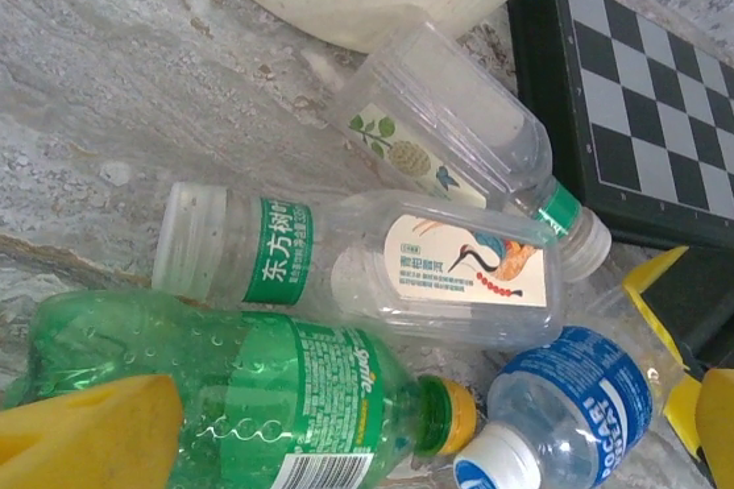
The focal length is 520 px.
After rotating the image 360 degrees, does the green Sprite bottle at [303, 411] appear to the left of the bird label at [438, 260]? yes
Stitching this image onto the right end of a panorama, would the blue label at [584, 364] sit nearer the stitch line than the far edge? no
If someone denied that the green Sprite bottle at [303, 411] is farther from the camera than the blue label at [584, 364], would they be wrong or right? right
If the blue label at [584, 364] and the green Sprite bottle at [303, 411] swapped places, would the blue label at [584, 364] look smaller to the camera afterward? no
Suppose you tipped the photo onto its side so its top edge faced right. Which of the green Sprite bottle at [303, 411] or the bird label at [438, 260] would sit nearer the left edge? the green Sprite bottle
If the photo were rotated 90 degrees clockwise, which would be further left: the bird label at [438, 260] or the leaf-printed label at [390, 141]? the bird label
